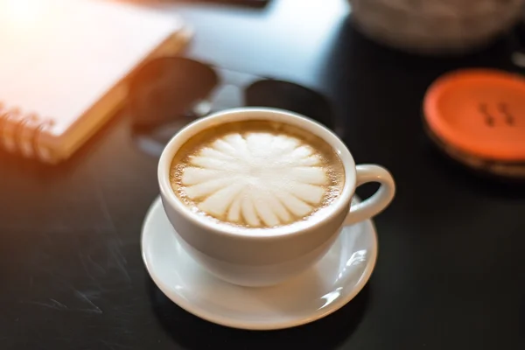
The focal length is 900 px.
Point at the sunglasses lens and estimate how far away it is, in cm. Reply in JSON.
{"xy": [290, 100], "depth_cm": 65.5}
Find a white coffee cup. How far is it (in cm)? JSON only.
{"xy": [271, 242], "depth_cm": 46.6}
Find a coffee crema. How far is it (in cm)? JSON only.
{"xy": [255, 174], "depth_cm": 50.4}
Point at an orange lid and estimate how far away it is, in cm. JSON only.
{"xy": [479, 113], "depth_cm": 63.7}
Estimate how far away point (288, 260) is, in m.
0.48
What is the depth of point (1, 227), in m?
0.54
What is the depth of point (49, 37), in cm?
67.3
